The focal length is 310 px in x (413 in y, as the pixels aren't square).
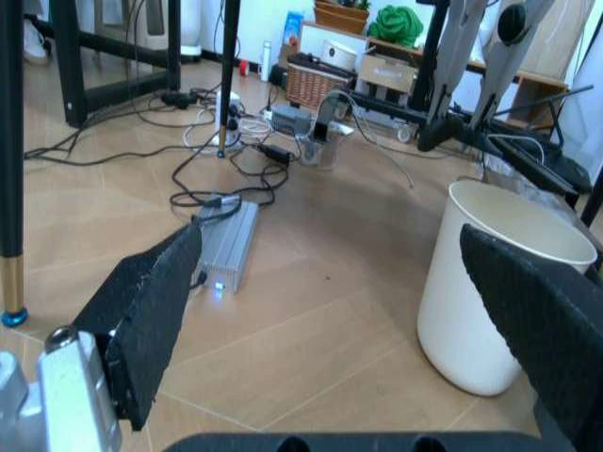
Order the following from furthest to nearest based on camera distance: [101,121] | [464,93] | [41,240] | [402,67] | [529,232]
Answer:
[464,93] > [402,67] > [101,121] > [41,240] > [529,232]

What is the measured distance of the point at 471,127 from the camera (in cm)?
123.2

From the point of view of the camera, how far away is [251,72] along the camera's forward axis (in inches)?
102.51

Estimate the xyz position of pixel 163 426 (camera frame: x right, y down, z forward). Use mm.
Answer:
(-197, 217, 434)

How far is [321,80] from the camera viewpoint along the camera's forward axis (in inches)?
77.51

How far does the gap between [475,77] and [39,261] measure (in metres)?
2.460

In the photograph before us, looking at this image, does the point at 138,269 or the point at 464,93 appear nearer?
the point at 138,269

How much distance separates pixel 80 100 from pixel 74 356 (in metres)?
1.330

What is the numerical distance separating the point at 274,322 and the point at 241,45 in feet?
7.973

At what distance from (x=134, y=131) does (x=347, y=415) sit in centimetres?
114.4

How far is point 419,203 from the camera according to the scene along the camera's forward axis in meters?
1.208

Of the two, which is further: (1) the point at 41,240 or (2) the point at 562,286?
(1) the point at 41,240

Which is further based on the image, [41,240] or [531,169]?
[531,169]

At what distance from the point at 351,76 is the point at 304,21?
20.59 inches

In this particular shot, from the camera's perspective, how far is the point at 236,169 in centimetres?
112.0

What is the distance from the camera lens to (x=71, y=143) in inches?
40.03

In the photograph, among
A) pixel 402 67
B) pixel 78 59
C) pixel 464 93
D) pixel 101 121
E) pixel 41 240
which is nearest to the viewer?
pixel 41 240

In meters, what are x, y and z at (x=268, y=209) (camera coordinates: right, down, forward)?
(-0.096, -0.038, 0.950)

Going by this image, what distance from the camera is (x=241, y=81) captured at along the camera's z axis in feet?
7.534

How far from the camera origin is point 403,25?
205.1 cm

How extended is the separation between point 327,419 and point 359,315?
22.5cm

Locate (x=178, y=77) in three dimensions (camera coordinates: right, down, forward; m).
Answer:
(-0.696, -0.636, 1.736)

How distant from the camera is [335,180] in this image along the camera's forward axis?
1.221 metres
